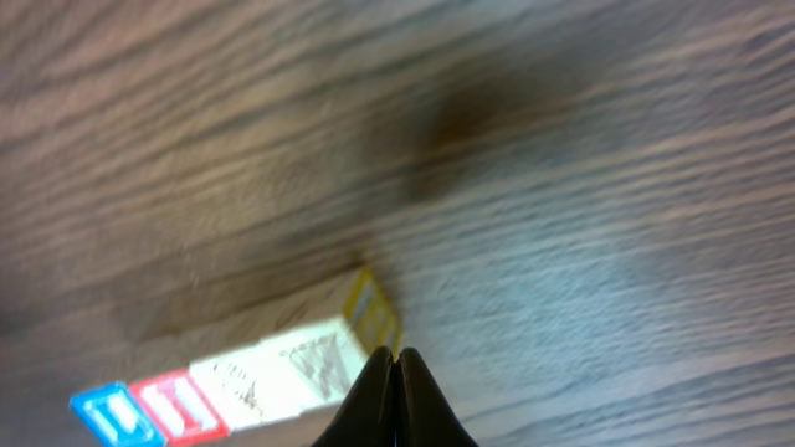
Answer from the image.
What's the planar correction from the current tool axis to the blue block? 106 millimetres left; 52 millimetres down.
Compute the distance along the gripper's forward axis from the finger tips to the blue block. 32 millimetres.
